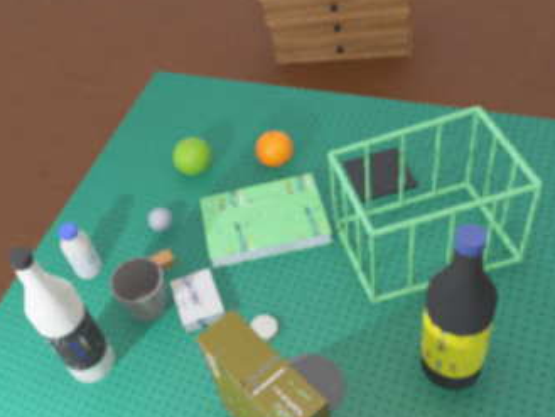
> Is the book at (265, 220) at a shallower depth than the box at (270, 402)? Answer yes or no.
no
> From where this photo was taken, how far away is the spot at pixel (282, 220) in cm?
about 114.9 centimetres
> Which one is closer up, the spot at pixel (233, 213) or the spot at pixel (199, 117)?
the spot at pixel (233, 213)
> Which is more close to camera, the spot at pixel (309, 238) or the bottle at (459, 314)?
the bottle at (459, 314)
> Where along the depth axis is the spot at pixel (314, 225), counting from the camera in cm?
about 113.5 centimetres
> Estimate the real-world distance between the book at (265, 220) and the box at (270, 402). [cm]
about 45.0 centimetres
